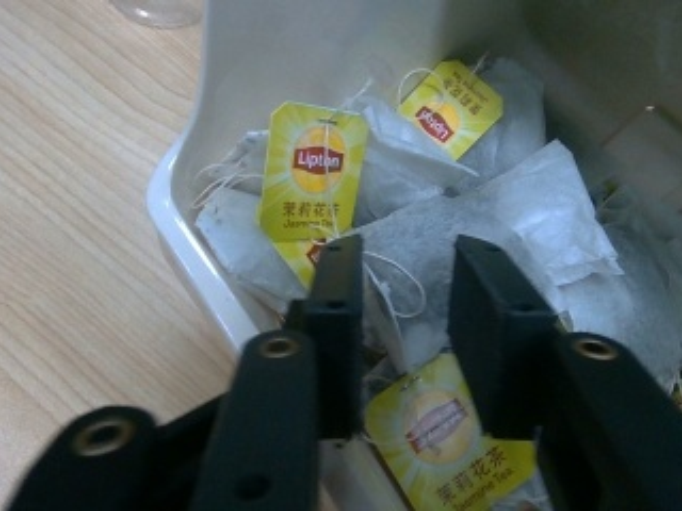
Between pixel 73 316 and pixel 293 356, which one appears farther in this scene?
pixel 73 316

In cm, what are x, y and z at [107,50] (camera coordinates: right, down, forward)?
(-10.7, -9.5, 21.7)

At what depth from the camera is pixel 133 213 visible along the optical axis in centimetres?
17.4

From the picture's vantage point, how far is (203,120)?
109 millimetres

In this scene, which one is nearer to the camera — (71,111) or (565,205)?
(565,205)

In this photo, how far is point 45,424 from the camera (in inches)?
5.23

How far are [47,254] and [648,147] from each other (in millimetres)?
207

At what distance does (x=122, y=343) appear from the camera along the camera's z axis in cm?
14.9

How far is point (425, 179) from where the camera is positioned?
12.4cm

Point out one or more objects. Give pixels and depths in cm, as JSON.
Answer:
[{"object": "box", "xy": [250, 71], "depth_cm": 11.1}]

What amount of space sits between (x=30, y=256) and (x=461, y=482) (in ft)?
0.491

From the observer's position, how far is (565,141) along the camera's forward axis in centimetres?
16.5

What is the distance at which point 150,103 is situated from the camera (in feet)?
0.674

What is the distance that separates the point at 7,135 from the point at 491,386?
7.73 inches

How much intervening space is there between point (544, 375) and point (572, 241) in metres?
0.057

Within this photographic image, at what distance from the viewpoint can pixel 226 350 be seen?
155mm

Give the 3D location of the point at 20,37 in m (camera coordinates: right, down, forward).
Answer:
(-0.141, -0.096, 0.208)

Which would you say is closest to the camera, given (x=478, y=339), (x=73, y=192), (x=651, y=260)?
(x=478, y=339)
